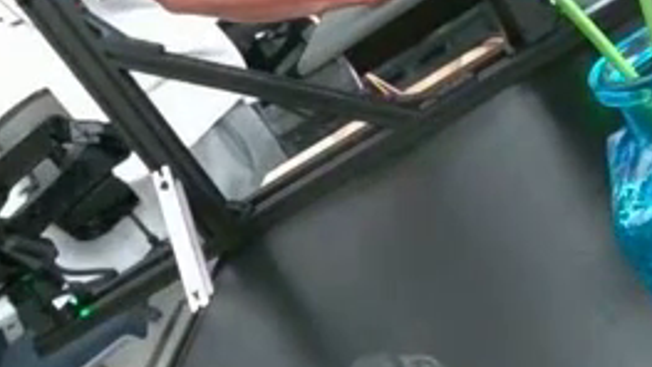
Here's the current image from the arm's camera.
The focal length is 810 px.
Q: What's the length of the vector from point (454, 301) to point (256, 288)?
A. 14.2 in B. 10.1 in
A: B
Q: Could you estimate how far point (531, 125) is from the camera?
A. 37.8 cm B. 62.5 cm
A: B
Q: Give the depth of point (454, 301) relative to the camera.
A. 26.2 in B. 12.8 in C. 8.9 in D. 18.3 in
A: D
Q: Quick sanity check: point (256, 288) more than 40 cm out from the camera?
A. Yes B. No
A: A
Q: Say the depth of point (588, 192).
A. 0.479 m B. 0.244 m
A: A
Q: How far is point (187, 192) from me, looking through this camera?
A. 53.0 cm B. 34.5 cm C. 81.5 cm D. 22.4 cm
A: C
